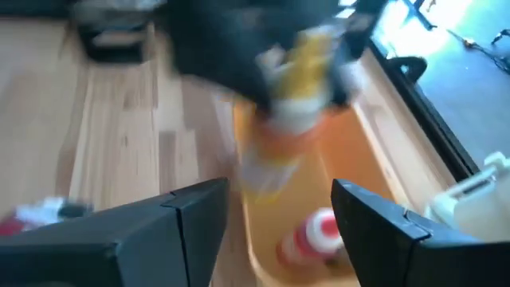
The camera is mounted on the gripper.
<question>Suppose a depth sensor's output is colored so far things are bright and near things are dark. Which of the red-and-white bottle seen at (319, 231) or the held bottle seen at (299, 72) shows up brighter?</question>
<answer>the red-and-white bottle</answer>
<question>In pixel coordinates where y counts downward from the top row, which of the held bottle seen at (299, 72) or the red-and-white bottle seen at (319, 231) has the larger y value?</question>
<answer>the red-and-white bottle</answer>
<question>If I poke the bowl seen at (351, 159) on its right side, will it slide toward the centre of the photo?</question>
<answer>yes</answer>
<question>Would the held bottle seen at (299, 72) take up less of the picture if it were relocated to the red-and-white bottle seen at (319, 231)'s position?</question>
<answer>yes</answer>
